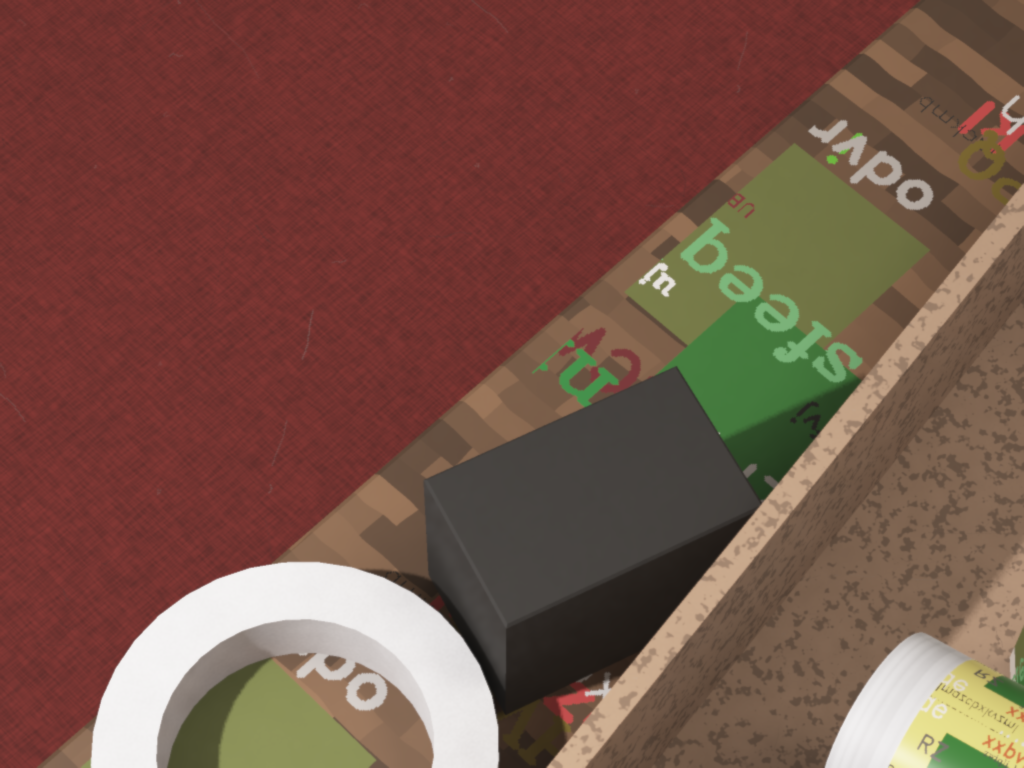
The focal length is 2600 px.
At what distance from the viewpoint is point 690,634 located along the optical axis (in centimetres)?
67.1

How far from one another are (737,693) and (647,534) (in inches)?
2.73

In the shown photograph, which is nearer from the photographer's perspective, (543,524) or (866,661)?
(543,524)

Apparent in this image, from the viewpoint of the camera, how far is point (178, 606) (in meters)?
0.730

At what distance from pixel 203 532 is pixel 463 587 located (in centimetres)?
77.1

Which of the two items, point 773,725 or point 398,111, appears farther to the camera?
point 398,111

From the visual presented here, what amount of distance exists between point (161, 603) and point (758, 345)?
718mm

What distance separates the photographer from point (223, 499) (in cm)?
148.2

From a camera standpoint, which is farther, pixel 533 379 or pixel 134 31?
pixel 134 31

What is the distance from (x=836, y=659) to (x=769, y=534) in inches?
3.01

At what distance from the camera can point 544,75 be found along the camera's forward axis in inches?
64.06

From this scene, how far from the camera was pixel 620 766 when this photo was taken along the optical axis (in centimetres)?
69.1

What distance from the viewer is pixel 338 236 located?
1.568 m

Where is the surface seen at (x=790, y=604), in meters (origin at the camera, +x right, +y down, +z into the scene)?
(0.081, 0.064, 0.754)

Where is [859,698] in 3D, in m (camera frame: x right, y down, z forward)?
(0.087, 0.078, 0.648)

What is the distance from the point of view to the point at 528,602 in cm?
68.9

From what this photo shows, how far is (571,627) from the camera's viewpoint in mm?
708
